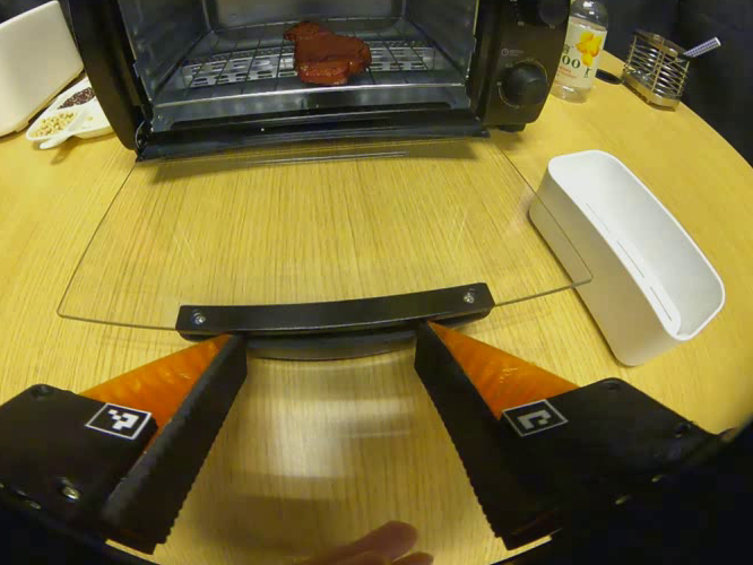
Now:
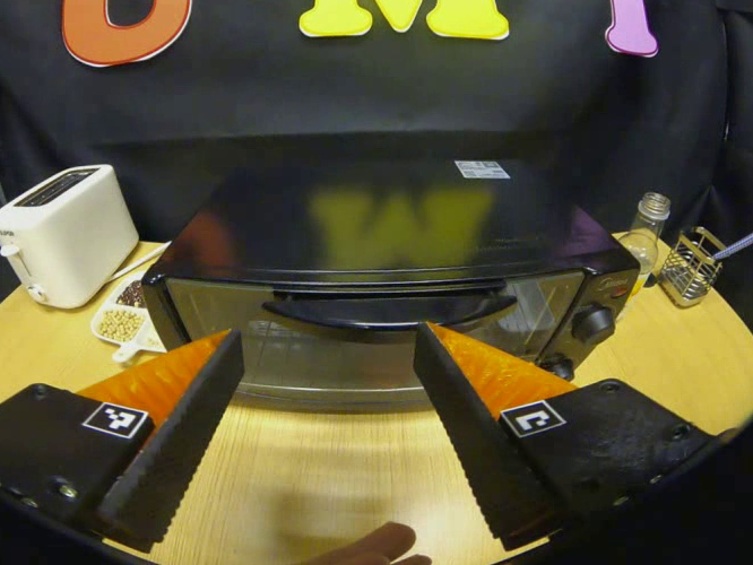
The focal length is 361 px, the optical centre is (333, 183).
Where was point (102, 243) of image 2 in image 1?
[44, 62]
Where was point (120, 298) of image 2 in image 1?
[58, 107]
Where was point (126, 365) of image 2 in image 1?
[55, 163]
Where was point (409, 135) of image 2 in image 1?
out of view
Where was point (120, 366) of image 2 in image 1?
[49, 165]
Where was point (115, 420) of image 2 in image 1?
on the gripper
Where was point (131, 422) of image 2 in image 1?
on the gripper
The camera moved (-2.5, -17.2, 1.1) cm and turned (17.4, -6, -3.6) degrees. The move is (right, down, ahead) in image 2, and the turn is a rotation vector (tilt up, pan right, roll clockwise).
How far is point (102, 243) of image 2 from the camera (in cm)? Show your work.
Same point in image 1: (44, 62)
Lens distortion: too large to triangulate
Depth by eye ≈ 40.9 cm
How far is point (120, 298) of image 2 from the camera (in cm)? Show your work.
Same point in image 1: (58, 107)
Lens distortion: too large to triangulate
Depth by eye ≈ 37.3 cm
